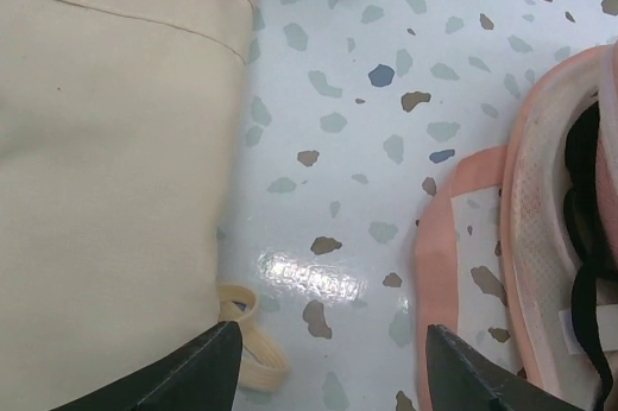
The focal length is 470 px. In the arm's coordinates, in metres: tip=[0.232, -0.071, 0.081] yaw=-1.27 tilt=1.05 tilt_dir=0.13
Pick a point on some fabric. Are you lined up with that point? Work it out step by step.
Fabric: at (108, 75)
Where the gripper would land if lowered straight down: (295, 340)
Error right in the picture ≈ -0.078 m
Error up in the picture ≈ 0.091 m
Picture right, in the arm's axes = (cos(yaw), sin(yaw)) = (cos(-1.27), sin(-1.27)) = (0.296, -0.955)
Picture up, in the arm's axes = (-sin(yaw), cos(yaw)) = (0.955, 0.296)
Move = error right × picture right + error up × picture up = -0.078 × (0.296, -0.955) + 0.091 × (0.955, 0.296) = (0.064, 0.101) m
Target = tip + move = (0.232, -0.071) + (0.064, 0.101) = (0.296, 0.030) m
Distance to move = √(0.064² + 0.101²) = 0.120 m
Lined up (within 0.02 m)? 0.120 ≥ 0.02, so no
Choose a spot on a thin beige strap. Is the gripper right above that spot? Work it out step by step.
Thin beige strap: at (264, 374)
Where the gripper would land if lowered straight down: (295, 340)
Error right in the picture ≈ -0.017 m
Error up in the picture ≈ -0.014 m
Picture right, in the arm's axes = (cos(yaw), sin(yaw)) = (cos(-1.27), sin(-1.27)) = (0.296, -0.955)
Picture up, in the arm's axes = (-sin(yaw), cos(yaw)) = (0.955, 0.296)
Move = error right × picture right + error up × picture up = -0.017 × (0.296, -0.955) + (-0.014) × (0.955, 0.296) = (-0.018, 0.012) m
Target = tip + move = (0.232, -0.071) + (-0.018, 0.012) = (0.214, -0.059) m
Distance to move = √((-0.018)² + 0.012²) = 0.022 m
Lined up (within 0.02 m)? 0.022 ≥ 0.02, so no
